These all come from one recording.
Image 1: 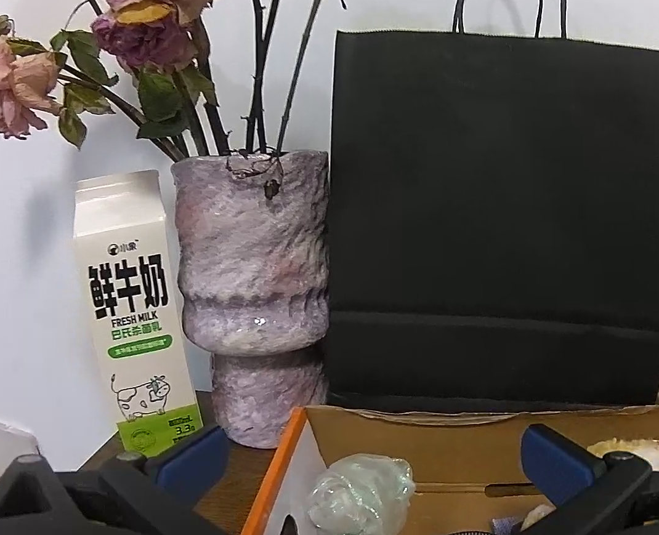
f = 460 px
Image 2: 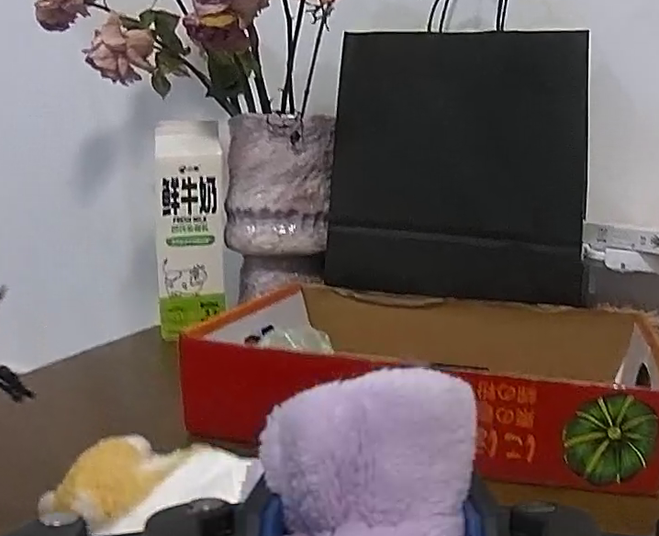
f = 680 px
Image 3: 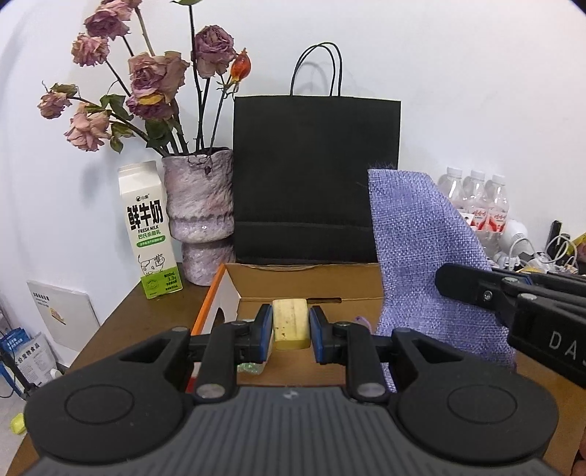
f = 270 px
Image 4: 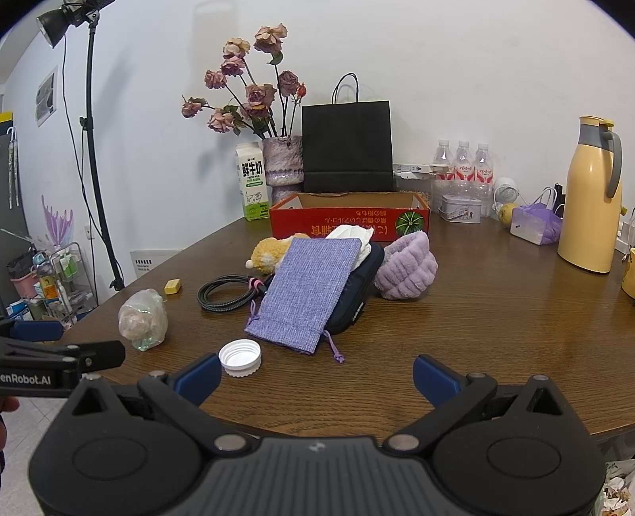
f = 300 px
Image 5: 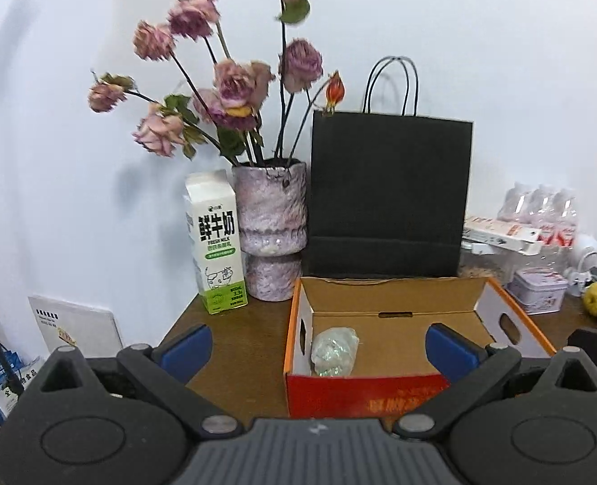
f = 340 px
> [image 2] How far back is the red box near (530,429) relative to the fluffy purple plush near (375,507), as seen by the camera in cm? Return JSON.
{"result_cm": 28.1}
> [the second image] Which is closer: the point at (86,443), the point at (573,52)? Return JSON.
{"result": "point at (86,443)"}
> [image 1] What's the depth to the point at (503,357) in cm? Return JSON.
{"result_cm": 30.2}
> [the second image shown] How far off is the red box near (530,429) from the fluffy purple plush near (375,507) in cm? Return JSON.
{"result_cm": 30.8}
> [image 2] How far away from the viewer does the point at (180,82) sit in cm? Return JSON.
{"result_cm": 88.2}
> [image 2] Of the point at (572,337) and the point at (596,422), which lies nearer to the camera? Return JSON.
{"result": "point at (596,422)"}
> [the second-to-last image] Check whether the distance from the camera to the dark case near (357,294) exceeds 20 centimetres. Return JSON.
{"result": true}
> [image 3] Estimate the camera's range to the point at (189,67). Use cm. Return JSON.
{"result_cm": 43.0}
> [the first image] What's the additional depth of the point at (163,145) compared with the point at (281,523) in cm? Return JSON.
{"result_cm": 11.7}
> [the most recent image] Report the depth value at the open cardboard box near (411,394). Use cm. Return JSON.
{"result_cm": 32.1}
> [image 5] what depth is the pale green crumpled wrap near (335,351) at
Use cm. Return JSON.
{"result_cm": 39.3}
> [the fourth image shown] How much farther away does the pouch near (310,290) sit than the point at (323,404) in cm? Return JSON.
{"result_cm": 9.2}
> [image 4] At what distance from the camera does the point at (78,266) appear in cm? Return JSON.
{"result_cm": 141.1}
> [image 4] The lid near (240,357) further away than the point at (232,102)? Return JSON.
{"result": false}
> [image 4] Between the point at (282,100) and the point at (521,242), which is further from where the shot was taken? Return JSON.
{"result": "point at (282,100)"}
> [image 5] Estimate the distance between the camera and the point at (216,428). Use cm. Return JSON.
{"result_cm": 5.8}
